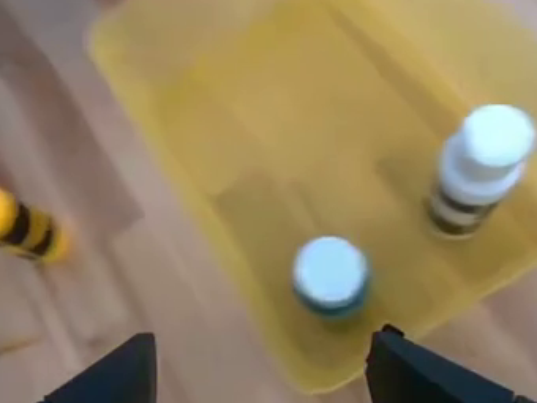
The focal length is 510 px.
Where should a robot be, left or right of the white bottle near x=487, y=152, to push it away from the side edge of the picture it's nearest?
Answer:
Right
If I slice the image with a vertical cut through the gripper, which piece, right or left, would contain the white bottle near x=487, y=152?
Answer:
Right
